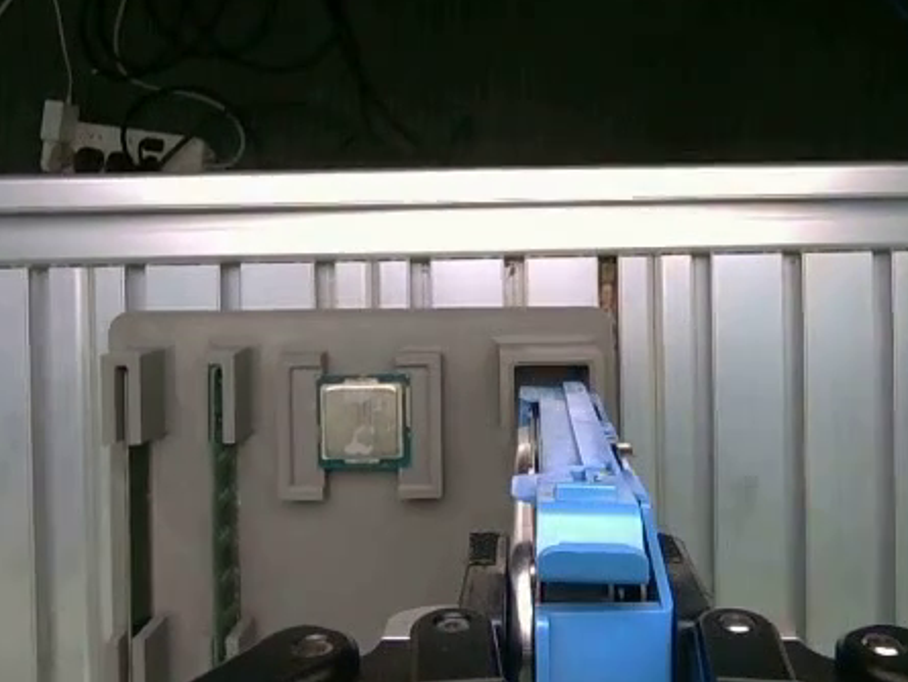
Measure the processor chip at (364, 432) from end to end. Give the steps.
True span ≈ 3.6 cm
Opposite edges: (364, 376), (364, 466)
Apparent span = 466 - 376 = 90 px
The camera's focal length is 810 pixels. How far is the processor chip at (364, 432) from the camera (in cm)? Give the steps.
Distance from the camera = focal length * true span / apparent span = 810 * 3.6 / 90 = 32.4 cm
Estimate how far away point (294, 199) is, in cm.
34.0
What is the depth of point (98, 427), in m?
0.337
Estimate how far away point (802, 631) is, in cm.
34.8
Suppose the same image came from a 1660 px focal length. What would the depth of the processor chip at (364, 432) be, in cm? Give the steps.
Distance from the camera = focal length * true span / apparent span = 1660 * 3.6 / 90 = 66.4 cm
